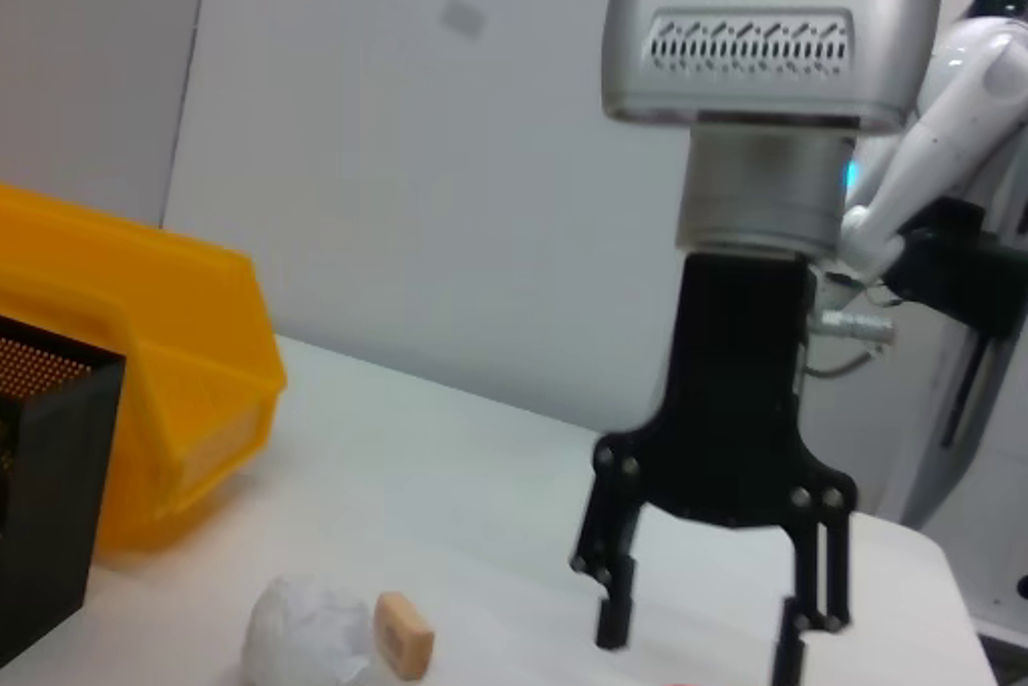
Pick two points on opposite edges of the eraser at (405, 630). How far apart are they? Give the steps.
Real span ~ 3.3 cm
Opposite edges: (405, 598), (405, 680)
Span in pixels = 680 - 598 = 82 px
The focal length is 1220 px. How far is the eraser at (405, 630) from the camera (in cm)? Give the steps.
Distance = focal length * real span / span in pixels = 1220 * 3.3 / 82 = 49.1 cm
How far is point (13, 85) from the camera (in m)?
0.719
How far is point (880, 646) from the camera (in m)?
0.637
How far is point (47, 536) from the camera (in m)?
0.451
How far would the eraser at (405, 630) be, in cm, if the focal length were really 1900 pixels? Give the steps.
Distance = focal length * real span / span in pixels = 1900 * 3.3 / 82 = 76.5 cm
